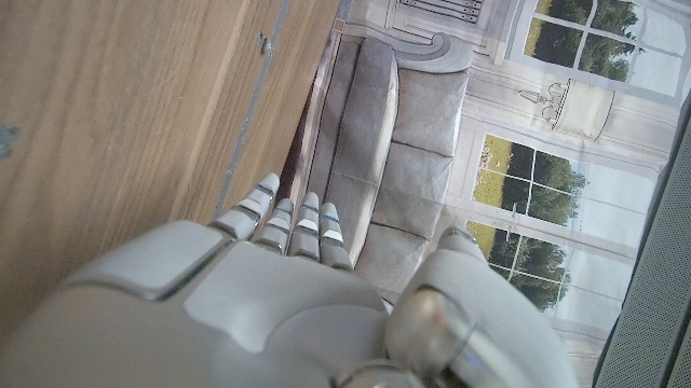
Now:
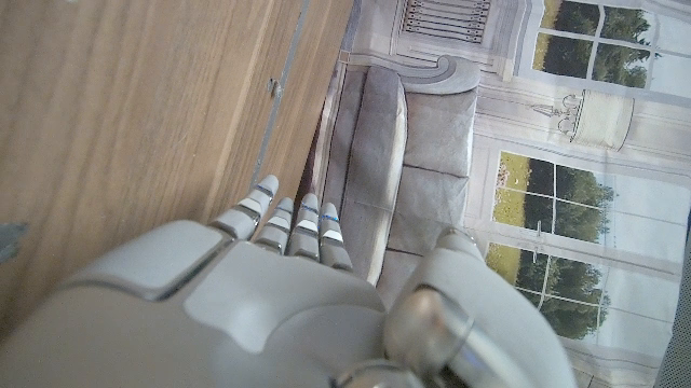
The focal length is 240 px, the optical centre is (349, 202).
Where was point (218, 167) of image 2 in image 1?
[205, 116]
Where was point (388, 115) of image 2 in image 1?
[379, 90]
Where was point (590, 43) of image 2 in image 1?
[580, 32]
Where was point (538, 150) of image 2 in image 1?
[520, 135]
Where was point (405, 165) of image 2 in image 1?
[393, 141]
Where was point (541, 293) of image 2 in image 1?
[510, 269]
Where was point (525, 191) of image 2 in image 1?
[505, 174]
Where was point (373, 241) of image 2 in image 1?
[358, 215]
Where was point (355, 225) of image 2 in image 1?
[342, 198]
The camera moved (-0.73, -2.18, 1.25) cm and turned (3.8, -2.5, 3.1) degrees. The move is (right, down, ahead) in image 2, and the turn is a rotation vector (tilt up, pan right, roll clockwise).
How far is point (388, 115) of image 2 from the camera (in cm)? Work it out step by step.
Match in image 1: (379, 90)
Lens distortion: small, but non-square pixels can throw off triangulation
Depth ≈ 55.2 cm
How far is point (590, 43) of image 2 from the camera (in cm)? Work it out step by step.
Match in image 1: (580, 32)
Lens distortion: small, but non-square pixels can throw off triangulation
Depth ≈ 55.0 cm
